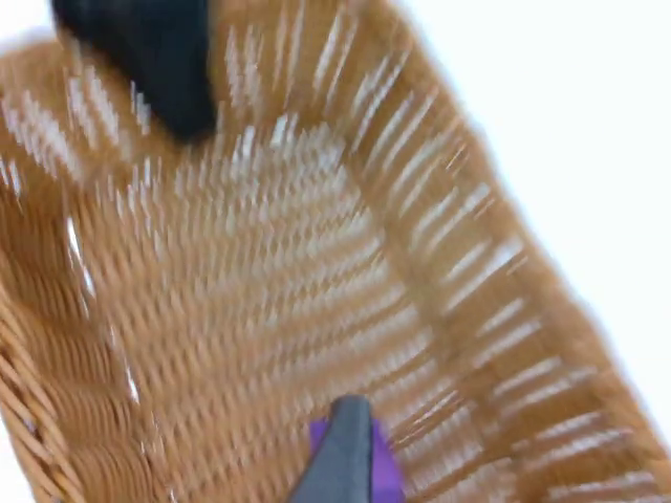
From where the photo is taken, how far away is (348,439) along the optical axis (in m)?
0.098

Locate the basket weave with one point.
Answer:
(262, 315)

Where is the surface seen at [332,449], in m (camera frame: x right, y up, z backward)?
(0.000, -0.027, -0.095)

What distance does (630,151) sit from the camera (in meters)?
0.447

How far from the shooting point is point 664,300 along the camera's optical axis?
0.400m

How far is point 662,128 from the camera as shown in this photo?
1.505ft

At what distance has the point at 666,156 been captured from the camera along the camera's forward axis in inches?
17.61

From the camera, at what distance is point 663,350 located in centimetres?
38.5

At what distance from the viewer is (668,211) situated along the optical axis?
1.404 feet

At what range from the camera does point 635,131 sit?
45.5cm
